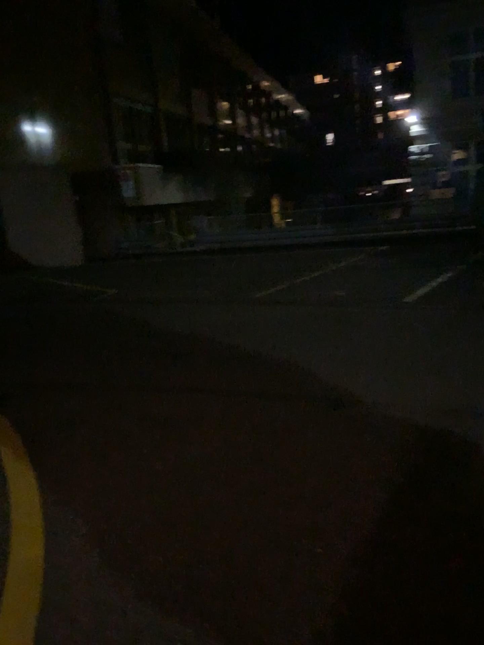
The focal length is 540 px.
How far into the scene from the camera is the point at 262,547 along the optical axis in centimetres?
239

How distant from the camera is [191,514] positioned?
2.69m

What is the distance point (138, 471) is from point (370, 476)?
52.7 inches

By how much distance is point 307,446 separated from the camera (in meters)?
3.38

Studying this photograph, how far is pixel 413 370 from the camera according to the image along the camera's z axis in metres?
4.64

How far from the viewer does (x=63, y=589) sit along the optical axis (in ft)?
7.20

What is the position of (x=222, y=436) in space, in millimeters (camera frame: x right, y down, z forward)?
(-128, 811, 3619)

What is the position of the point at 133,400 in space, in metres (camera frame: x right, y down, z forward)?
(-0.90, 0.71, 4.50)

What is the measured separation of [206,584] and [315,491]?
86 centimetres

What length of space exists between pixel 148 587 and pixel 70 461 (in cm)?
140

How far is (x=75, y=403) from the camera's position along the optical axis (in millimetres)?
4555

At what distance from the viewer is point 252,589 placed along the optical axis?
2129 mm

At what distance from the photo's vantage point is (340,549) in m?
2.34

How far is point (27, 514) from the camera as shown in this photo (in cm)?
278

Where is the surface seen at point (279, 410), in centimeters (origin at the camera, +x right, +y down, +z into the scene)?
(29, 71, 401)
